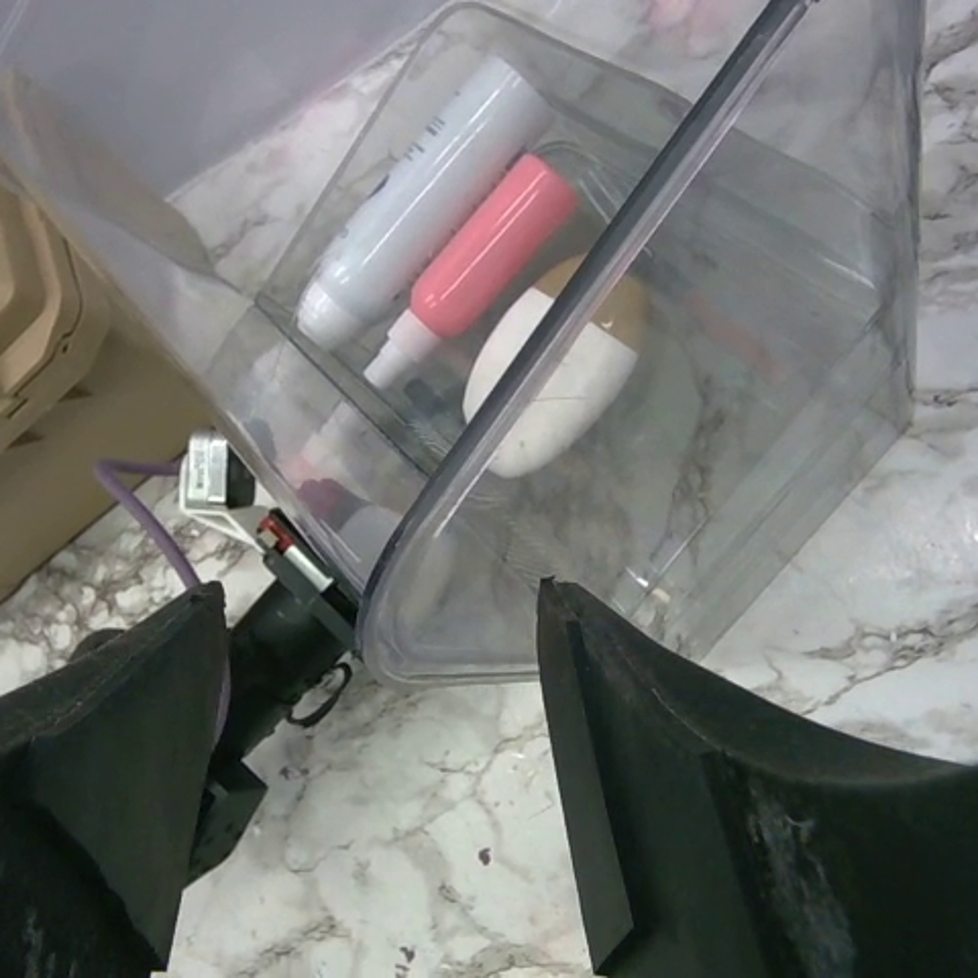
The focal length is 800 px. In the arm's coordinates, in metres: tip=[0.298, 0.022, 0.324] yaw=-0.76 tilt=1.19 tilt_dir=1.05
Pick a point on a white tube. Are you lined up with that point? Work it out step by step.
White tube: pixel (498, 113)
Going straight down, the gripper lands at: (727, 657)
Offset right in the image ≈ -0.041 m
Offset up in the image ≈ 0.233 m
Image right, in the arm's axes = (cos(yaw), sin(yaw)) = (cos(-0.76), sin(-0.76)) = (0.725, -0.689)
Image up, in the arm's axes = (-sin(yaw), cos(yaw)) = (0.689, 0.725)
Move = offset right × image right + offset up × image up = -0.041 × (0.725, -0.689) + 0.233 × (0.689, 0.725) = (0.131, 0.197) m
New position = tip + move = (0.298, 0.022) + (0.131, 0.197) = (0.429, 0.219) m
Distance to move = √(0.131² + 0.197²) = 0.237 m
Lined up (within 0.02 m)? 0.237 ≥ 0.02, so no
